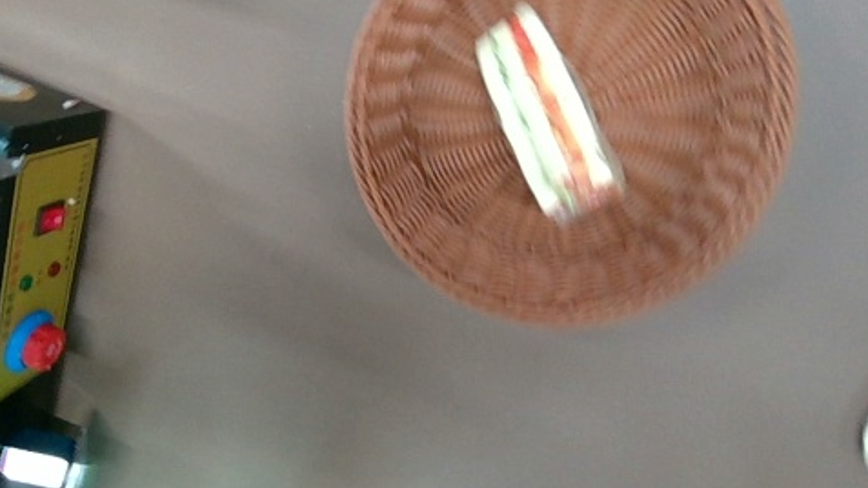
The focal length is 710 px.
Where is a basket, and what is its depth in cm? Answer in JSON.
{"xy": [681, 224], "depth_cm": 50.7}
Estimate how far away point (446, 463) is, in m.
0.650
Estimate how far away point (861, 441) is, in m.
0.560
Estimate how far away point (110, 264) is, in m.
0.655
